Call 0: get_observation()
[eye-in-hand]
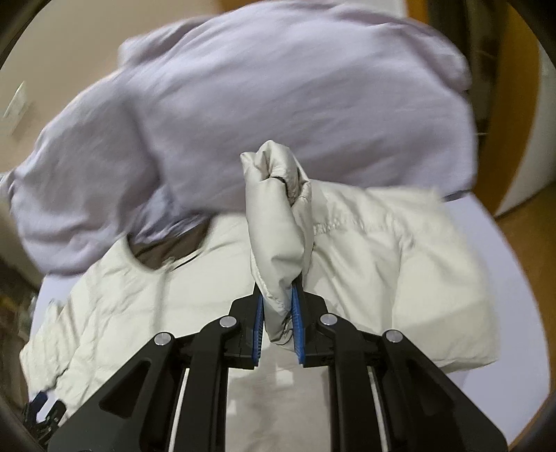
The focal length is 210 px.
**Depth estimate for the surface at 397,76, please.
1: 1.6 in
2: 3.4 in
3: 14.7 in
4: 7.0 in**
4

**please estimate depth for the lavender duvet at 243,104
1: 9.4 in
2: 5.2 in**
1

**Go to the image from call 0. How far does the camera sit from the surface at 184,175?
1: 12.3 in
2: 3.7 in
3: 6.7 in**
1

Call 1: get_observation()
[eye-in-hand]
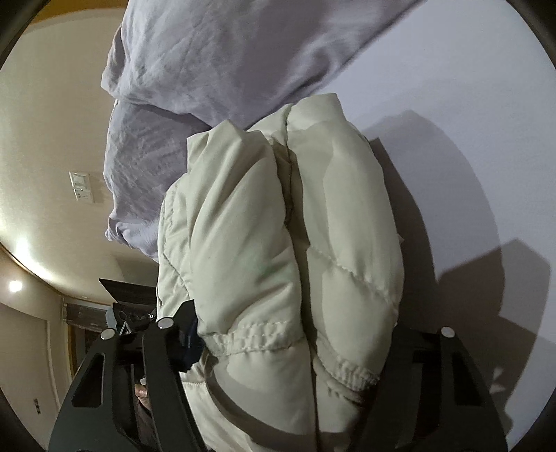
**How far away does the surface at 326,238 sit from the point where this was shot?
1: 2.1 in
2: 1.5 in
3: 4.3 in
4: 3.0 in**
4

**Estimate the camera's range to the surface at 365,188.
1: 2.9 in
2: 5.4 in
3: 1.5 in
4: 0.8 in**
1

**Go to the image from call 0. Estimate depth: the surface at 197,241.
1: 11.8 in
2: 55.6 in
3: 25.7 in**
1

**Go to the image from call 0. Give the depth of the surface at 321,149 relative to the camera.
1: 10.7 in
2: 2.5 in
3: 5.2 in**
1

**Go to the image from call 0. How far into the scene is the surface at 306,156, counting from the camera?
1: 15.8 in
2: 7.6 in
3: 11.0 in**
3

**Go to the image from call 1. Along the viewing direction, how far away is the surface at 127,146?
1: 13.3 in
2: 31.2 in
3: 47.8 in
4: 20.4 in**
1

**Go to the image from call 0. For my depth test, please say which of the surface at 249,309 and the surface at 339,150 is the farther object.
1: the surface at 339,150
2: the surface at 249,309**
1

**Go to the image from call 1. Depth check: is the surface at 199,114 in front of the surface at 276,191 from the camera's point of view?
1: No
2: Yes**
1

